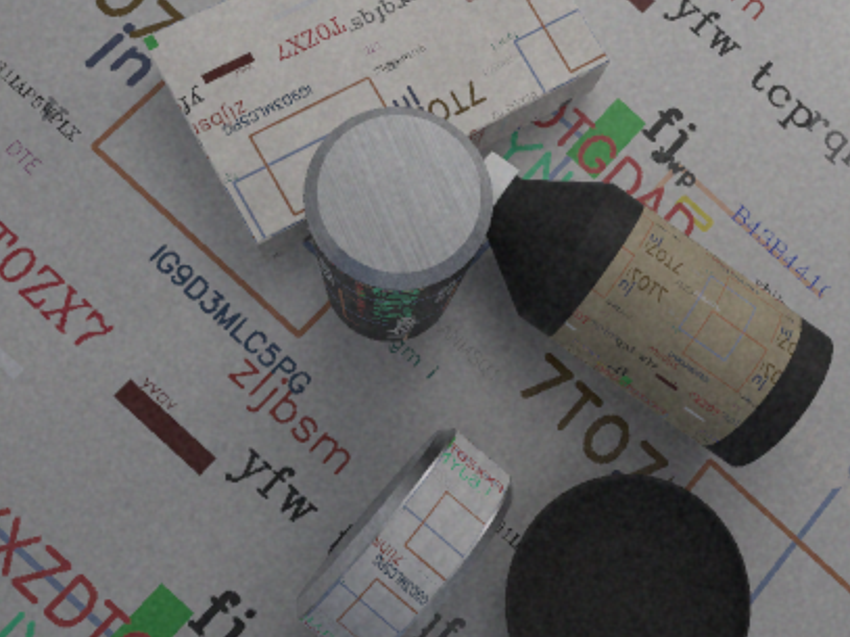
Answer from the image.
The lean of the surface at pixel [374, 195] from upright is 90 degrees.
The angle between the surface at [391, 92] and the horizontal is 0 degrees.
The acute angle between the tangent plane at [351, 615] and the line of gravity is 52 degrees.
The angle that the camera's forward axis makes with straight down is 9 degrees.
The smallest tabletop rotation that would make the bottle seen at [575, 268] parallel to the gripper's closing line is 35 degrees.
